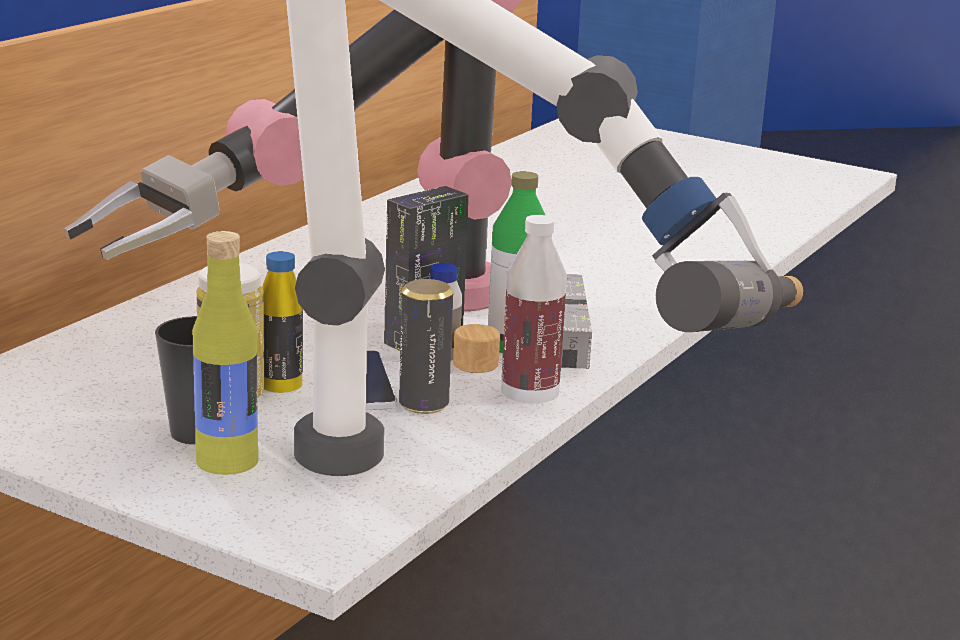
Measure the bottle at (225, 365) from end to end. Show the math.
True span ≈ 23.7 cm
Opposite edges: (222, 231), (228, 474)
Apparent span = √((228 − 222)² + (474 − 231)²) = 243 px
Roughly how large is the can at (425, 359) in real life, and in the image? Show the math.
True span ≈ 14.1 cm
Opposite edges: (424, 413), (427, 279)
Apparent span = √((427 − 424)² + (413 − 279)²) = 134 px
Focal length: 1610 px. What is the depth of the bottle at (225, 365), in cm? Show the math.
Depth = focal length × true span ÷ apparent span = 1610 × 23.7 ÷ 243 = 157.0 cm
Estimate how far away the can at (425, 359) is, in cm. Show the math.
Depth = focal length × true span ÷ apparent span = 1610 × 14.1 ÷ 134 = 169.4 cm
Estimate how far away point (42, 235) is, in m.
1.922
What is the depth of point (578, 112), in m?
1.483
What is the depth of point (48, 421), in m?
1.633
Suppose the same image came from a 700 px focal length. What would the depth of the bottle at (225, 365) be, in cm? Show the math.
Depth = focal length × true span ÷ apparent span = 700 × 23.7 ÷ 243 = 68.3 cm
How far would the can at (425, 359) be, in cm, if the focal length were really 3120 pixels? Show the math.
Depth = focal length × true span ÷ apparent span = 3120 × 14.1 ÷ 134 = 328.3 cm
